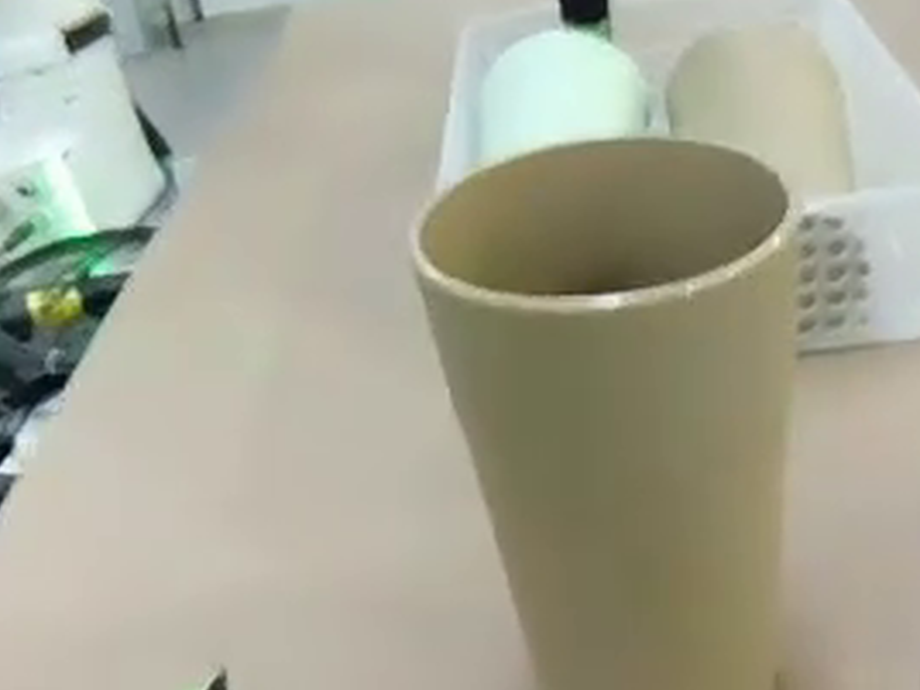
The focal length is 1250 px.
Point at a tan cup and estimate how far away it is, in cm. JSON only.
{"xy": [571, 245], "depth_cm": 30.7}
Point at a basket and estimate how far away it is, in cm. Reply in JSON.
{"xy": [883, 245], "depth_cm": 46.1}
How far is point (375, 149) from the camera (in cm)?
74.4
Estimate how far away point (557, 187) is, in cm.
30.2
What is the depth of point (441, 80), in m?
0.837
